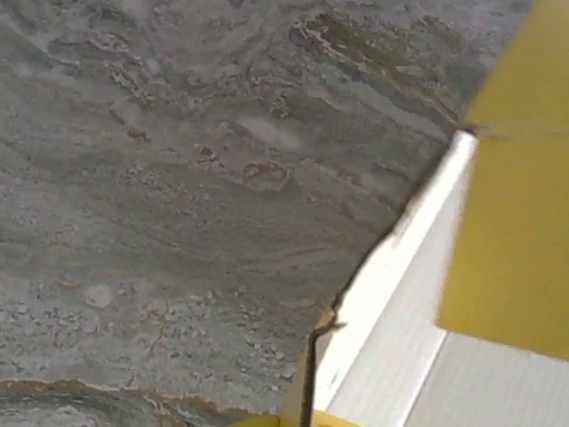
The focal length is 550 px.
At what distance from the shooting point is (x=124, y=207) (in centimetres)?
24.4

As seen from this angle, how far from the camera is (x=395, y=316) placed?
236 mm

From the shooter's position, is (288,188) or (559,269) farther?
(288,188)

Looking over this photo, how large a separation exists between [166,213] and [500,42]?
233 mm

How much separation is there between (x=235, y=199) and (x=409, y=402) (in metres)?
0.115

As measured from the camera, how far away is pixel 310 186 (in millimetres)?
266

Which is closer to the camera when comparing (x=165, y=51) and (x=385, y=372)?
(x=385, y=372)

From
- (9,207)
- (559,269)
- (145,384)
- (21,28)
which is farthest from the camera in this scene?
(21,28)

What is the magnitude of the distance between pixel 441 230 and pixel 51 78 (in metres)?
0.204

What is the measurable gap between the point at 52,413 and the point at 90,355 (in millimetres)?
24

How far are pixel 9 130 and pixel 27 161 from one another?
2.0 cm

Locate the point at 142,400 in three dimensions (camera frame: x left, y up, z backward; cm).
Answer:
(5.4, -7.1, -20.5)

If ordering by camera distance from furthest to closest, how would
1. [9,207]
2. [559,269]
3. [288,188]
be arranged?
[288,188], [9,207], [559,269]

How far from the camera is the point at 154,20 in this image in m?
0.304

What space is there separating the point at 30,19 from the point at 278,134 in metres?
0.145

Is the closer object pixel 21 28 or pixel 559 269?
pixel 559 269

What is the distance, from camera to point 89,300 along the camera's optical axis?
220 millimetres

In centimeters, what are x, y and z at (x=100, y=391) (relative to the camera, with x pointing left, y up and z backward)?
(6.9, -6.7, -20.4)

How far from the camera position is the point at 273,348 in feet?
0.733

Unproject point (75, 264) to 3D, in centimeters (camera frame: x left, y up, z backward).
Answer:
(8.7, -2.1, -22.7)

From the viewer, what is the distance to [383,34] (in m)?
0.329

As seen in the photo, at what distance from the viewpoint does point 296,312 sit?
233 mm

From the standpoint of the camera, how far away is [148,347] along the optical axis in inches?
8.46
